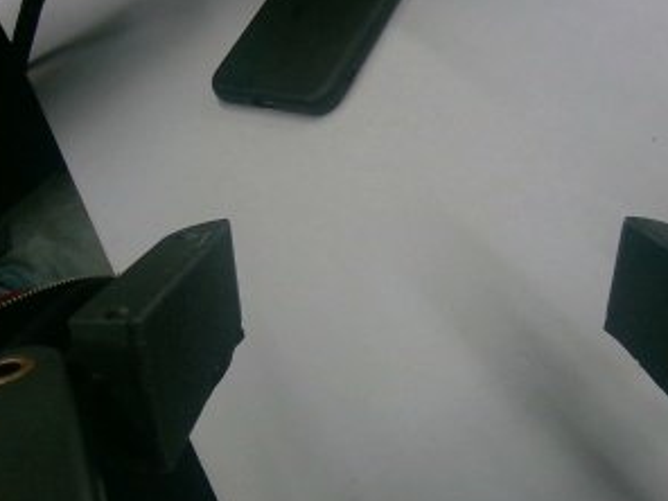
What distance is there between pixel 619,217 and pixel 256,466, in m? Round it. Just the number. 0.14
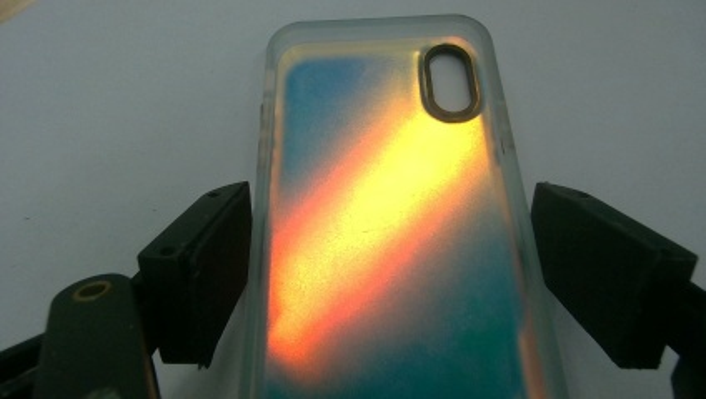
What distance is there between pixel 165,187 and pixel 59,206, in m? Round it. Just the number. 0.03
